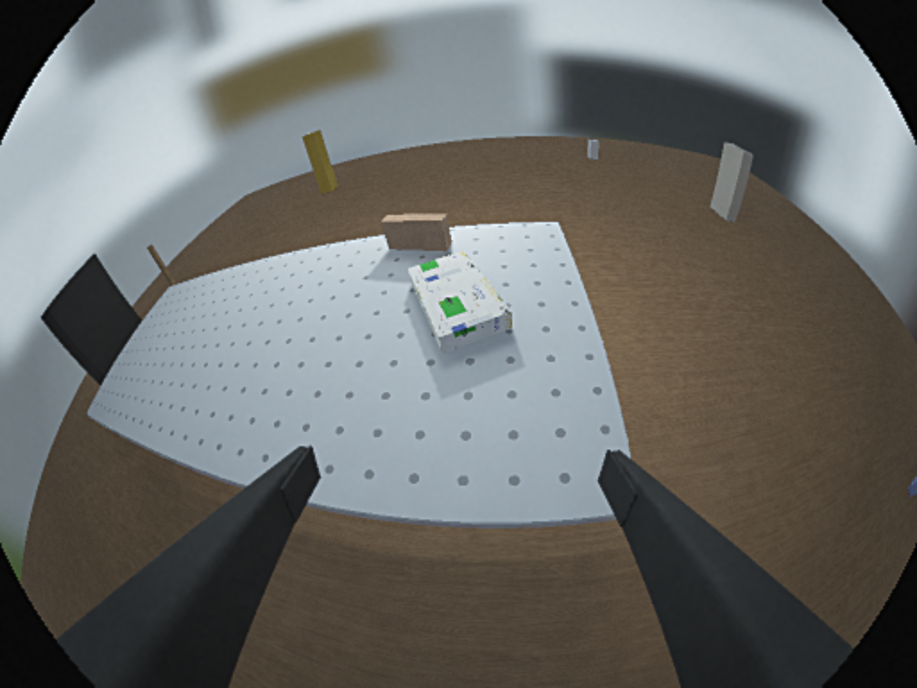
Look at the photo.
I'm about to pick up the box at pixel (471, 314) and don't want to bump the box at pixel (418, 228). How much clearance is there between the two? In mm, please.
62

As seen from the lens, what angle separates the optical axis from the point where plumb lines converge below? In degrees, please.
42

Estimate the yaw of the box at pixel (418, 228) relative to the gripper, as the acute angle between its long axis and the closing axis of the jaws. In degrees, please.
18

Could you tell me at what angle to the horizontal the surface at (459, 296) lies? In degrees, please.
0

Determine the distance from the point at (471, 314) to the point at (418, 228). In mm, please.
246

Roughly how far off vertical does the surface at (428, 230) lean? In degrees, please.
3

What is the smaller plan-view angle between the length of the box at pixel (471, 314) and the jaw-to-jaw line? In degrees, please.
69

